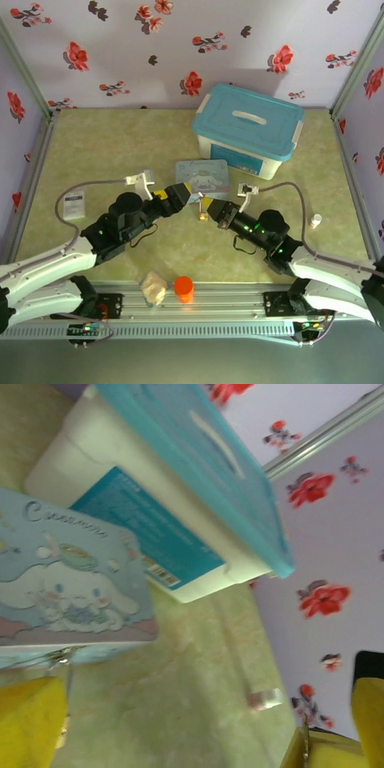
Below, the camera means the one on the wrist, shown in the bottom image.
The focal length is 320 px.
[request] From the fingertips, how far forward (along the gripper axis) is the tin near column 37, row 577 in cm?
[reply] Approx. 13.4 cm.
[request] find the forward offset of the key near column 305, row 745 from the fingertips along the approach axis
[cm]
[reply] 1.3 cm.
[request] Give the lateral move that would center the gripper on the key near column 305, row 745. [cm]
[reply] 4.2 cm to the right.
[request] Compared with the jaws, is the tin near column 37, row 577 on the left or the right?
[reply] That's left.
